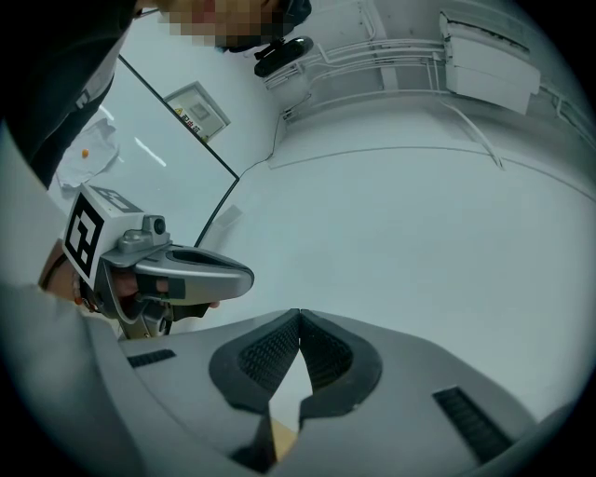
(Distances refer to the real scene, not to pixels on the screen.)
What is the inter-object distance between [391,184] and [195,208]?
3.073 feet

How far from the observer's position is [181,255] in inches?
5.06

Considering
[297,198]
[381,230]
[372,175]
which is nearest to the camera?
[381,230]

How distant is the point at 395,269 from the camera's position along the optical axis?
0.408m

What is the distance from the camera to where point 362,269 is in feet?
1.497

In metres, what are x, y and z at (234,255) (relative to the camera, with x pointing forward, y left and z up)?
(0.778, 0.384, -0.095)

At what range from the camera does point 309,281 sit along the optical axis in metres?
0.516

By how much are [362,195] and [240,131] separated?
1149 mm

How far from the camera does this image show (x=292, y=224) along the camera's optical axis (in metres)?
0.693

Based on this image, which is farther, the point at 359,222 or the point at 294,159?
the point at 294,159

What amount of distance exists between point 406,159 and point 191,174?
3.612 feet

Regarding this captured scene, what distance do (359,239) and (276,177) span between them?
0.801 metres

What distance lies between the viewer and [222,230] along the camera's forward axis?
95.7cm

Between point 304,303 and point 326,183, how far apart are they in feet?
2.025

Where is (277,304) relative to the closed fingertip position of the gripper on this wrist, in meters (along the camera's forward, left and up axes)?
(0.416, 0.079, -0.202)

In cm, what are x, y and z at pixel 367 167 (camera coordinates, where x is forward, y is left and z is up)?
(67.2, -36.7, 39.3)

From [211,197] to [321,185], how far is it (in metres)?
0.592

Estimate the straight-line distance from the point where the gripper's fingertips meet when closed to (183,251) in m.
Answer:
0.131

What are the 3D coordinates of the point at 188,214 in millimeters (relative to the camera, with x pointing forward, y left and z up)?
(559, 525, 118)

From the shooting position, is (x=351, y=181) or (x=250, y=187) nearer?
(x=351, y=181)

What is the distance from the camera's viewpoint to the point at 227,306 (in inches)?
24.45

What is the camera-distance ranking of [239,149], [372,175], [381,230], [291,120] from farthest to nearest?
[291,120] → [239,149] → [372,175] → [381,230]

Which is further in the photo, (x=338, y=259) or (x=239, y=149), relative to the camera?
(x=239, y=149)

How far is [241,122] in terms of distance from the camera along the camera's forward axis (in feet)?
3.209

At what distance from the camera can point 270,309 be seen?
0.522 m

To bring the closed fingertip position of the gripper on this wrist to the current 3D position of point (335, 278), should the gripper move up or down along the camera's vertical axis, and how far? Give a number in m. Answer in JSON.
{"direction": "down", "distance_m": 0.084}

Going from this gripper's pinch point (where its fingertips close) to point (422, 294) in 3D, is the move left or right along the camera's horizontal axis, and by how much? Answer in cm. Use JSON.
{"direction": "right", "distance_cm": 38.4}
